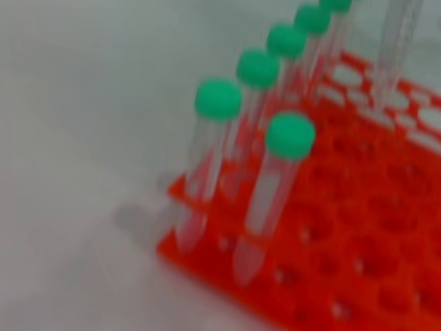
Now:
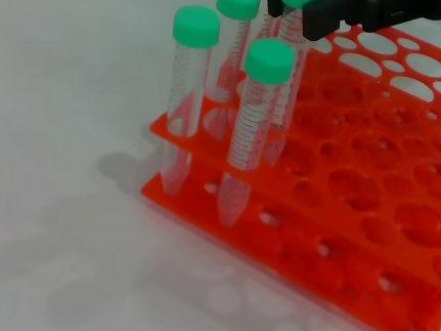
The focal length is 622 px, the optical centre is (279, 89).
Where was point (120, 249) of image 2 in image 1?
[134, 309]
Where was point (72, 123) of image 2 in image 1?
[88, 173]
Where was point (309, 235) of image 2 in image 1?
[322, 296]
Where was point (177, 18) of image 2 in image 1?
[200, 92]
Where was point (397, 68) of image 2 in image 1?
[410, 122]
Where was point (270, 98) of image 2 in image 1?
[289, 170]
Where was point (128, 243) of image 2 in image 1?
[142, 303]
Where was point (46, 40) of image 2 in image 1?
[64, 85]
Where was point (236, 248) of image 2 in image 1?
[249, 309]
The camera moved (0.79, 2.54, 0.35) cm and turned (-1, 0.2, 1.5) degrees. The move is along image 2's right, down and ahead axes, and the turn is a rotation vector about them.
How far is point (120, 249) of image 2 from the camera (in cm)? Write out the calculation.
In image 1: (134, 309)
Lens distortion: small
Without the rotation = (134, 309) rotated by (1, -0.2, -1.5) degrees = (138, 301)
Disparity in y = 301 − 249 = 52 px
Pixels from centre = 301 − 89 = 212 px
Depth = (focal length × move down − pixels from centre × move ahead) ÷ disparity = (622 × 2.54 − 212 × 0.35) ÷ 52 = (1579.88 − 74.2) ÷ 52 = 1505.68 ÷ 52 = 29.0 cm
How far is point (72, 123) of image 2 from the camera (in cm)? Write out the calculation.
In image 1: (88, 173)
Lens distortion: small
Without the rotation = (88, 173) rotated by (1, -0.2, -1.5) degrees = (88, 167)
Disparity in y = 167 − 123 = 44 px
Pixels from centre = 167 − 89 = 78 px
Depth = (focal length × move down − pixels from centre × move ahead) ÷ disparity = (622 × 2.54 − 78 × 0.35) ÷ 44 = (1579.88 − 27.3) ÷ 44 = 1552.58 ÷ 44 = 35.3 cm
